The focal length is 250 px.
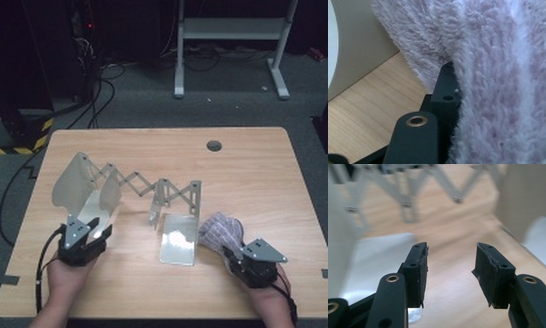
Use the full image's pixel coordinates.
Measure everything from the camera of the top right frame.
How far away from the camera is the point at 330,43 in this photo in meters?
0.185

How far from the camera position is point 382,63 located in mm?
170

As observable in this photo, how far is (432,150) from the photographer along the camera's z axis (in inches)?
2.44

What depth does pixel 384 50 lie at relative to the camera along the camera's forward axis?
0.167 metres

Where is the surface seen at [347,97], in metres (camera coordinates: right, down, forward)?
(-0.051, 0.009, 0.156)

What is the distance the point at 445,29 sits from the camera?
8.8 cm

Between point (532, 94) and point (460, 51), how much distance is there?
0.089ft

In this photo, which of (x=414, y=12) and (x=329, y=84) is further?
(x=329, y=84)

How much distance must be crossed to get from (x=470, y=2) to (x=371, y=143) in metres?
0.091

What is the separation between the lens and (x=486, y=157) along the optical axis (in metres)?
0.066

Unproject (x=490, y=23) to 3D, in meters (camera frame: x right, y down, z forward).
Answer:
(0.017, -0.018, 0.077)

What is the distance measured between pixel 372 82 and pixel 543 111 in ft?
0.382

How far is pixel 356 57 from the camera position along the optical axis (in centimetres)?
15.5

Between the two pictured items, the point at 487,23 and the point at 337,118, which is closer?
the point at 487,23

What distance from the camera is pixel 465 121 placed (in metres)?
0.074

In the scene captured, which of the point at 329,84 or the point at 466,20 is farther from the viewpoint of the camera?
the point at 329,84
